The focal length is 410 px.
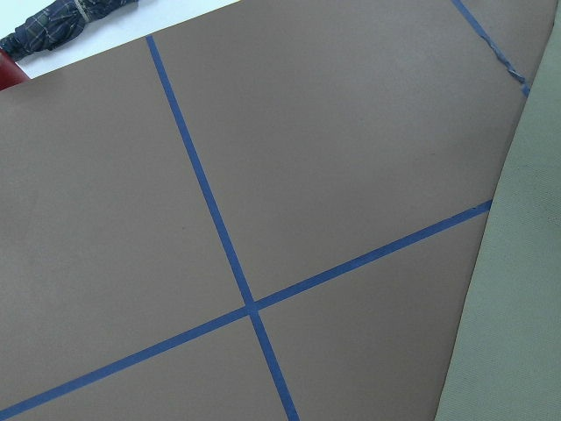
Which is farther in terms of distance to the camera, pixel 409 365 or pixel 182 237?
pixel 182 237

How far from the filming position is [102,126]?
51.6 centimetres

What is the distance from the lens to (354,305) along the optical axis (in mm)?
422

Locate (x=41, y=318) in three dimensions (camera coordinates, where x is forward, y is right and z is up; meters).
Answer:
(0.439, -0.258, -0.114)

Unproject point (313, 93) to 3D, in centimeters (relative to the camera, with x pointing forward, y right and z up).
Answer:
(51.2, 4.1, 15.0)

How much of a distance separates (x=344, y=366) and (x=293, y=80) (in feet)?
1.132

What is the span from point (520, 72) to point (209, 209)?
0.416m

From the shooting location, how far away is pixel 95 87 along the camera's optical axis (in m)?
0.538

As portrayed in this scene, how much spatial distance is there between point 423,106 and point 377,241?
0.182 metres

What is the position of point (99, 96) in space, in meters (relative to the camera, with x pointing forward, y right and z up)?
(0.532, -0.237, 0.151)

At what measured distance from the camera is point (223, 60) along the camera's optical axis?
1.766 feet

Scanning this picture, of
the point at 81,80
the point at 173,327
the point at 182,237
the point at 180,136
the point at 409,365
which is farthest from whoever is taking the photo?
the point at 81,80

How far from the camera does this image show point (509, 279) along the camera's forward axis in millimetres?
419

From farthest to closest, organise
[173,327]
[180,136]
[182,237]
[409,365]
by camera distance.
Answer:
[180,136] > [182,237] > [173,327] > [409,365]

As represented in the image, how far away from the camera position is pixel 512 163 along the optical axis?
462mm

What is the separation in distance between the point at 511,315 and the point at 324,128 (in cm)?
28.5

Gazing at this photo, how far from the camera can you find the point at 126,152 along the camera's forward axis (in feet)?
1.646

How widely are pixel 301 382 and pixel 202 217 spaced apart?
0.207 m

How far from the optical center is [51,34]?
68.2 centimetres

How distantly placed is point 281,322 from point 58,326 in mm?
239

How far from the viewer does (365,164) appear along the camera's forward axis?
0.475 meters

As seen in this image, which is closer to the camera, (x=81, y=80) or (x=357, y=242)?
(x=357, y=242)

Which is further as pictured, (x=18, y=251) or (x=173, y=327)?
(x=18, y=251)
